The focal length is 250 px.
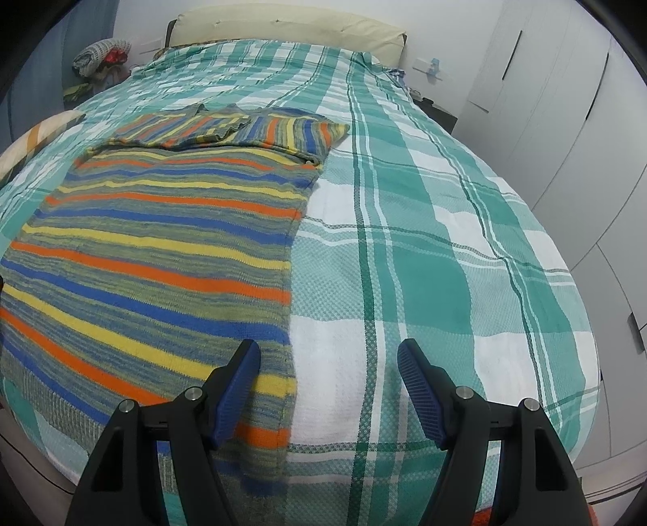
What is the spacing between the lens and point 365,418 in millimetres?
121

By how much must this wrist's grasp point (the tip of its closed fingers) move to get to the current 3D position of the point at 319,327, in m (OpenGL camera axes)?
(-0.006, 0.007, -0.018)

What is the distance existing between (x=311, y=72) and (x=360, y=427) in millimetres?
1422

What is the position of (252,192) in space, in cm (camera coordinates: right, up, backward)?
(-6.8, 7.7, -20.8)

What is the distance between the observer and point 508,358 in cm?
16.1

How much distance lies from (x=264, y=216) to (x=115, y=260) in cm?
12.6

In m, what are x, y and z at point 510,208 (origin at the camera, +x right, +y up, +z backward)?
(0.302, 0.115, -0.317)

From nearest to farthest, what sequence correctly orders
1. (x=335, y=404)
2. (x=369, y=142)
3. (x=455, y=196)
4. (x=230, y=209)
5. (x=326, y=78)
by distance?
1. (x=335, y=404)
2. (x=230, y=209)
3. (x=455, y=196)
4. (x=369, y=142)
5. (x=326, y=78)

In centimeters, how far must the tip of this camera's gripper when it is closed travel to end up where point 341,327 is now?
2.2

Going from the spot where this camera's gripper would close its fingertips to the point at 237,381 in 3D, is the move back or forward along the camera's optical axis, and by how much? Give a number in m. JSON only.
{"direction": "back", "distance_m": 0.046}

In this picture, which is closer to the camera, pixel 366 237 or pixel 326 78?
pixel 366 237

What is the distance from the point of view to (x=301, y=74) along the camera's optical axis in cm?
90.4

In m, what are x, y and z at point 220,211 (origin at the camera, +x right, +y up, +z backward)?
(-0.087, 0.054, -0.185)

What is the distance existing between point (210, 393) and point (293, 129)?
0.353 meters

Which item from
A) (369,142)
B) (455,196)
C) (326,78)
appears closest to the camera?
(455,196)

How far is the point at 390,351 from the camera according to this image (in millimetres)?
146

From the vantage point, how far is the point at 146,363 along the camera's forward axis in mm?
106

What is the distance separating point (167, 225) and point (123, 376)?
11.9 cm

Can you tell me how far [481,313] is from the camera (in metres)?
0.183

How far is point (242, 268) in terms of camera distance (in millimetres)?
155

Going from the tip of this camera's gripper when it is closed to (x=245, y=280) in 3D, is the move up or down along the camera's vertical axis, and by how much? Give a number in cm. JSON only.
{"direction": "up", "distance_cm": 3.5}

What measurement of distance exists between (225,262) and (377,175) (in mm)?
219

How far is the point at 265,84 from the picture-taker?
63.9 cm

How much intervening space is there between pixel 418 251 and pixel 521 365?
14.2 centimetres

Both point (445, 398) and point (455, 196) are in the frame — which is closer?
point (445, 398)

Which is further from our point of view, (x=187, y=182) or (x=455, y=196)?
(x=455, y=196)

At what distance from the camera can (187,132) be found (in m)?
0.282
